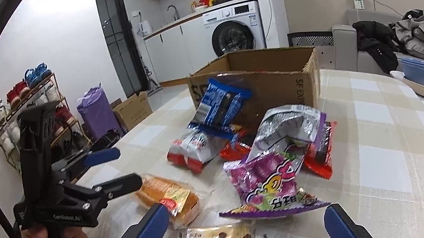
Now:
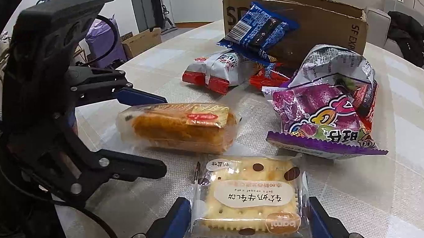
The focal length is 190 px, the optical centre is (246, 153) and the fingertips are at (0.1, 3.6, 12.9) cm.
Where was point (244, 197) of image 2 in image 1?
out of view
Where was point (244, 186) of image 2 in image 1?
out of view
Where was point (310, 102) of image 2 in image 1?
[260, 172]
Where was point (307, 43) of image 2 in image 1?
[265, 104]
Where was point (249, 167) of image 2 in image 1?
[216, 236]
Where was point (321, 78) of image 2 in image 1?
[274, 144]
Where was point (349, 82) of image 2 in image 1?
[297, 142]
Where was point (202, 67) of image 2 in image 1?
[180, 149]
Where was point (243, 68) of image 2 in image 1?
[214, 142]
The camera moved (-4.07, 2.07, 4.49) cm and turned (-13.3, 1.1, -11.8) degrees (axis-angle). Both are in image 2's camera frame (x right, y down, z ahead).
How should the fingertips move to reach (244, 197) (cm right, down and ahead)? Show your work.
Same point in image 1: out of view, so can't triangulate
Estimated depth ≈ 11.2 cm
Right of the camera = (x - centre x) × depth / focal length = (244 - 246) × 11.2 / 190 = -0.1 cm
Down from the camera = (y - centre y) × depth / focal length = (197 - 153) × 11.2 / 190 = 2.6 cm
Offset = (right, down, depth) - fingertips = (-0.1, 2.6, 11.2) - (0.1, 3.6, 12.9) = (-0.2, -1.0, -1.7) cm
Between the fingers? maybe
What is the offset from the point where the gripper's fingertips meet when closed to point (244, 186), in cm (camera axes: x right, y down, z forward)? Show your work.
Same point in image 1: out of view, so can't triangulate
Estimated depth ≈ 11.8 cm
Right of the camera = (x - centre x) × depth / focal length = (244 - 246) × 11.8 / 190 = -0.1 cm
Down from the camera = (y - centre y) × depth / focal length = (186 - 153) × 11.8 / 190 = 2.0 cm
Offset = (right, down, depth) - fingertips = (-0.1, 2.0, 11.8) - (0.1, 3.6, 12.9) = (-0.2, -1.6, -1.1) cm
Between the fingers? maybe
